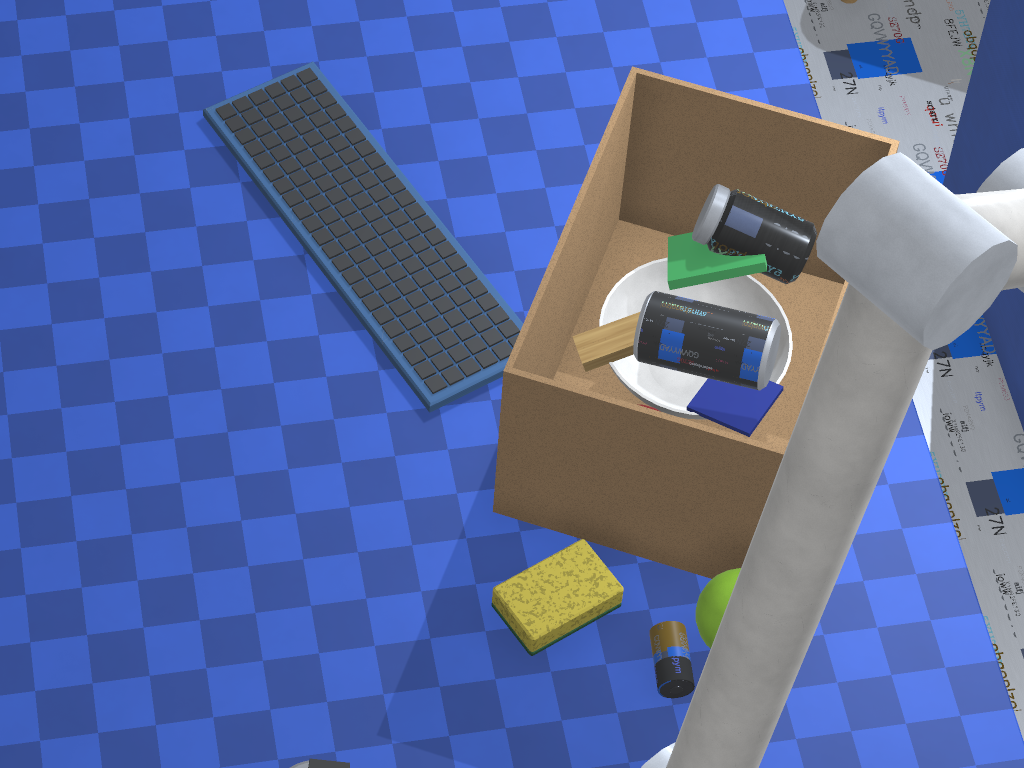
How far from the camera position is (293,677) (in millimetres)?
2564

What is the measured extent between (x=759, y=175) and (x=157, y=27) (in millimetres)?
678

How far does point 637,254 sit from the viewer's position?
286.3cm

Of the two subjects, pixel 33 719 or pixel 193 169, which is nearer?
pixel 33 719

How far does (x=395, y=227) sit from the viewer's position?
9.361ft

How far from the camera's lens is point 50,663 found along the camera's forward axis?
256.0 centimetres

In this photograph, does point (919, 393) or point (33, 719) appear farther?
point (919, 393)

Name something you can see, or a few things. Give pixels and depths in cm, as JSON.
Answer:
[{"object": "battery", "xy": [671, 659], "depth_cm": 255.5}, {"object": "block", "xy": [607, 342], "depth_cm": 266.3}]

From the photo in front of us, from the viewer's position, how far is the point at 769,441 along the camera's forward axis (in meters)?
2.736

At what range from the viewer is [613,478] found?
2572 mm

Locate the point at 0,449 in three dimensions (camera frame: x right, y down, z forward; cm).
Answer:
(-47.7, 6.1, 269.3)

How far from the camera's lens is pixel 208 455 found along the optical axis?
270.0cm

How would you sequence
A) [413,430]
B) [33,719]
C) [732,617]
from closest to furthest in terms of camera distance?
[732,617] < [33,719] < [413,430]

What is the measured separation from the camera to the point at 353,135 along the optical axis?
2.919m

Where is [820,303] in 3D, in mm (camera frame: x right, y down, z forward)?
(303, -79, 2838)

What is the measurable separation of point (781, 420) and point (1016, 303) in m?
0.876

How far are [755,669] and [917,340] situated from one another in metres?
0.387

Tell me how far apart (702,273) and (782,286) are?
0.174 meters
